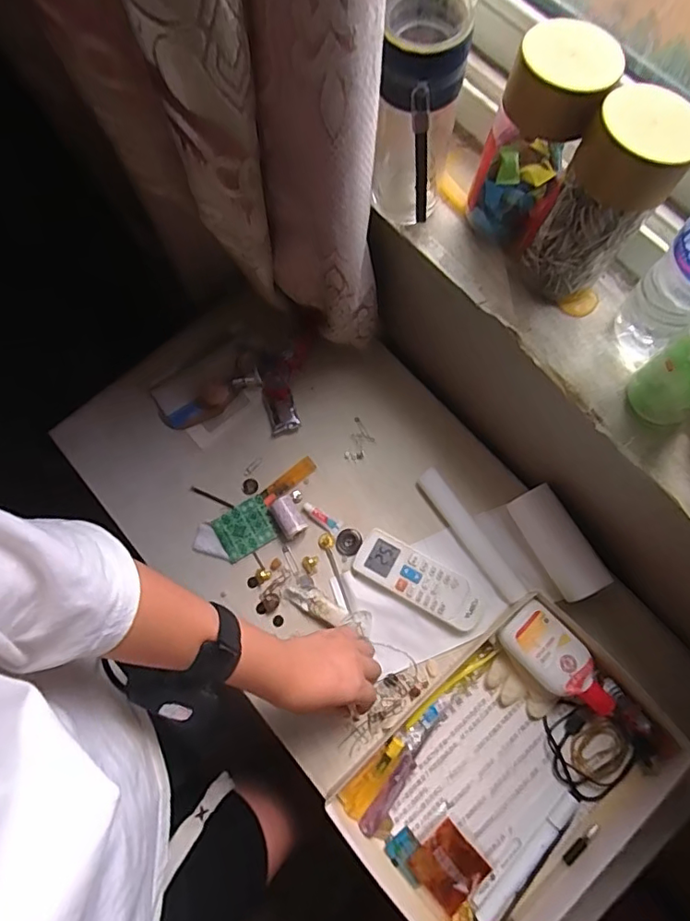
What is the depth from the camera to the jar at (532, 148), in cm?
43.9
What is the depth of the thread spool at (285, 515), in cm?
62.6
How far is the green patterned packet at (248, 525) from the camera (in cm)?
63.3
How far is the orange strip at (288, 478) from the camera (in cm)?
65.0
